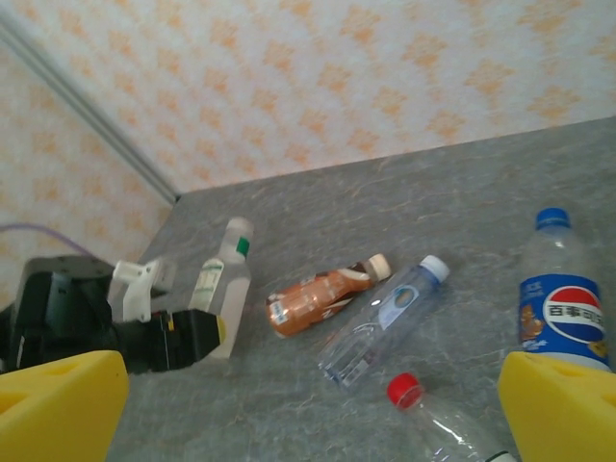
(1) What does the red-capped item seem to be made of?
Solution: Clear plastic
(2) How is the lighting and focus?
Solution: The lighting is dim and uneven, and the image looks slightly soft.
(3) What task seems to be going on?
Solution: Picking up or sorting bottles
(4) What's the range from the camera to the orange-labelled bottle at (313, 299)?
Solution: 0.462 m
